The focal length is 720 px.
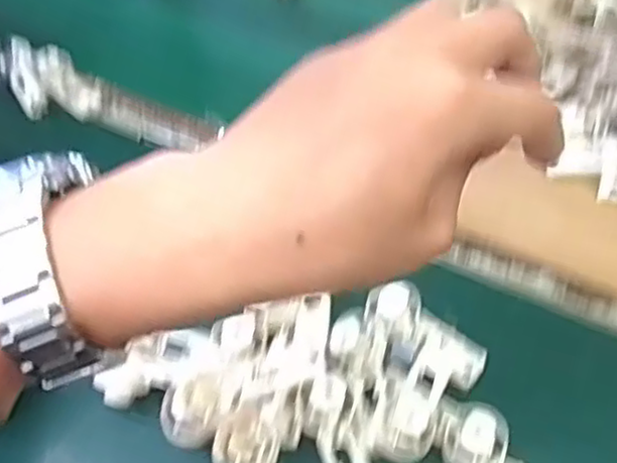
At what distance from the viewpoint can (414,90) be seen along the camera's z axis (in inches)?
8.82

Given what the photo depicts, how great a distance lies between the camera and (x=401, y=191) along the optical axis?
0.229 m

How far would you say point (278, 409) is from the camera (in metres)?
0.466

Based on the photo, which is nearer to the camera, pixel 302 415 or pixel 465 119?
pixel 465 119

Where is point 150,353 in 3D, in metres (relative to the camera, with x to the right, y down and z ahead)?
(-0.112, 0.087, 0.520)

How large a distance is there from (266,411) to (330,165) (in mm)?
276

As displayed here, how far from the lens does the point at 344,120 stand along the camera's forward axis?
0.746ft

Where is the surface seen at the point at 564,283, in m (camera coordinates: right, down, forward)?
(0.197, 0.040, 0.545)

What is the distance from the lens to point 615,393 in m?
0.493

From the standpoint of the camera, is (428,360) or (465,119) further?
(428,360)

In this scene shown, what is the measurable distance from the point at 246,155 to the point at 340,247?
0.140 feet

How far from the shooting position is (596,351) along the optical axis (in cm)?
51.5

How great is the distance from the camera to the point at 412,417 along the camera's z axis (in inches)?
17.99

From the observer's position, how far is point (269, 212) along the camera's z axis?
22.3 centimetres

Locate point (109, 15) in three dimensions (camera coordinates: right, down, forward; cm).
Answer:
(-24.7, -26.9, 90.4)

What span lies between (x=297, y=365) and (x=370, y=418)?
0.060 m

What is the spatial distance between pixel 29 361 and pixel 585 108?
1.817ft

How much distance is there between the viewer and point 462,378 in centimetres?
49.3

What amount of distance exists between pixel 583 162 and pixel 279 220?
18.40 inches

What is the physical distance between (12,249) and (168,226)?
1.88 inches
